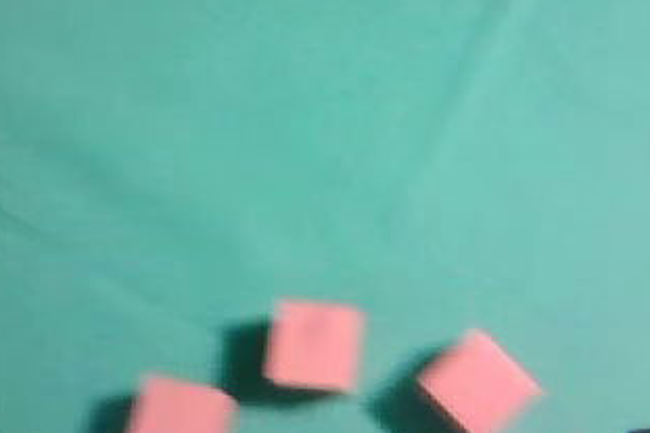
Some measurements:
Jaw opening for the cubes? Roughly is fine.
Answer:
In reality, the cubes is 0.03 metres wide.
